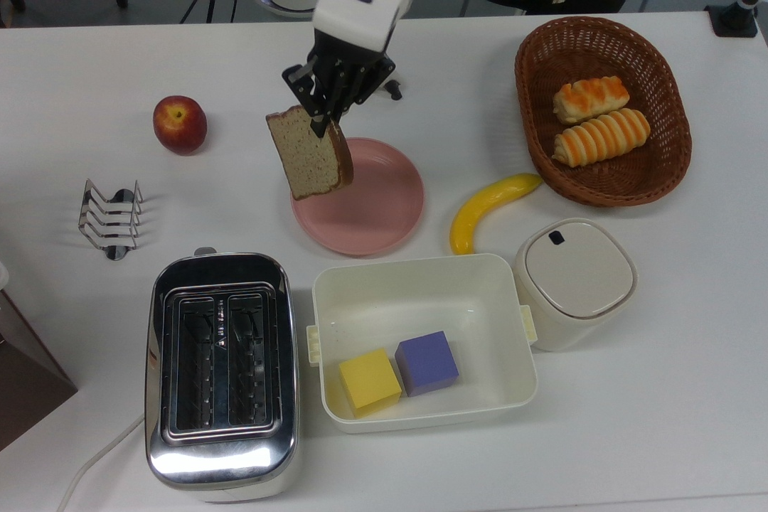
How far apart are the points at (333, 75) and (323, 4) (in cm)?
12.5
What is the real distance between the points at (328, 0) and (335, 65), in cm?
11.6
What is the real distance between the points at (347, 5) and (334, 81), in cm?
12.8
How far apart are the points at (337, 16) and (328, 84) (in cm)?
13.7
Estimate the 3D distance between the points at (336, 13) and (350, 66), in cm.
13.1
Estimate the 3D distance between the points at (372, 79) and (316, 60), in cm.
8.8
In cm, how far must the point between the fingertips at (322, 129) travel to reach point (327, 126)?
0.8
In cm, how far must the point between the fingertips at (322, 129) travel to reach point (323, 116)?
3.3
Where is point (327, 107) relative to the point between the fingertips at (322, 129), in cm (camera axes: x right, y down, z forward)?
0.8, -1.4, -5.2
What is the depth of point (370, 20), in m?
0.519
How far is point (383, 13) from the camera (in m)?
0.524
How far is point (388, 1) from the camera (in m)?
0.528
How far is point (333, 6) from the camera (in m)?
0.517
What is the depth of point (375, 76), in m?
0.686
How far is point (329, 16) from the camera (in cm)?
51.8
